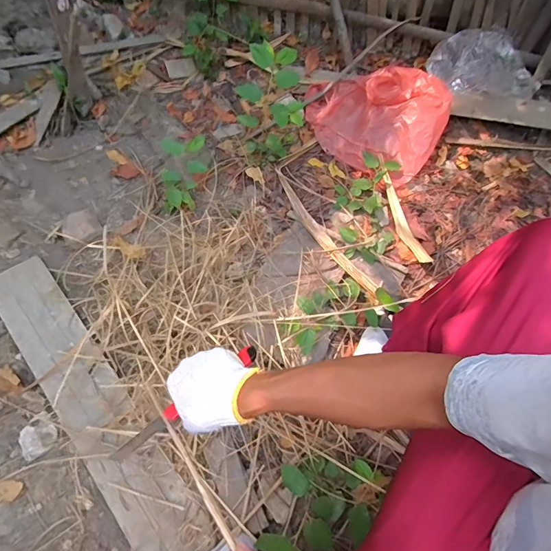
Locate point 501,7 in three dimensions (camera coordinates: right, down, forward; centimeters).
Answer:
(63.9, -75.9, 102.8)

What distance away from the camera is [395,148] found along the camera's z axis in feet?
3.342

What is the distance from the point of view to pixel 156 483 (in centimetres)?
67.8

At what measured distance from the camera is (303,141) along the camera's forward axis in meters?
1.066

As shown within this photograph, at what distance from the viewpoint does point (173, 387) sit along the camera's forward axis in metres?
0.503

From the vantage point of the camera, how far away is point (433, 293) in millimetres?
654

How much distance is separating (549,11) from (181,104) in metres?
1.053

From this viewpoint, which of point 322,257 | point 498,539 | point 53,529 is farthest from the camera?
point 322,257

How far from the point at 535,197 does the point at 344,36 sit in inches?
28.59

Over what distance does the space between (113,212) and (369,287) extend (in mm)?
615

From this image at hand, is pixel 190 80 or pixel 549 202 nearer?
pixel 549 202

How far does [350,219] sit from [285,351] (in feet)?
1.252

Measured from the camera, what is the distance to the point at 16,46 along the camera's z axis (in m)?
1.026

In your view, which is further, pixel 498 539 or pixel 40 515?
pixel 40 515

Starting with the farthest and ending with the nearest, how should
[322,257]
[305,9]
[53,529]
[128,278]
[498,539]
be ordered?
1. [305,9]
2. [322,257]
3. [128,278]
4. [53,529]
5. [498,539]

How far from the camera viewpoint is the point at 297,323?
77.2 centimetres

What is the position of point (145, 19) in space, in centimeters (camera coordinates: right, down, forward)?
(-41.5, -82.2, 122.8)

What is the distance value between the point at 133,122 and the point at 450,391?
3.379 feet

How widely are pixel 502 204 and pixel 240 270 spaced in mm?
730

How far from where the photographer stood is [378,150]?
3.404ft

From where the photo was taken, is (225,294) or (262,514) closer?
(262,514)

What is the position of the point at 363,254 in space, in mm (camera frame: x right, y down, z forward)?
(208, -51, 892)

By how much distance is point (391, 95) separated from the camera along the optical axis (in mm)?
1004
